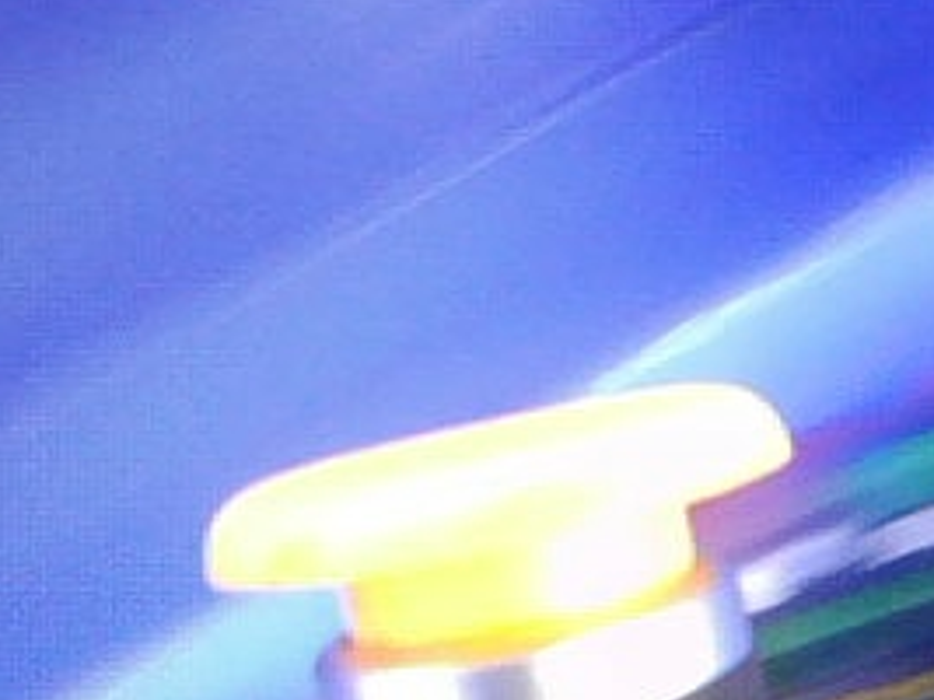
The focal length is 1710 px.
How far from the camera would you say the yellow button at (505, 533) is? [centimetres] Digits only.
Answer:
9.6
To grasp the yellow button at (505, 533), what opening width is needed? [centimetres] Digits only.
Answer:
1.3
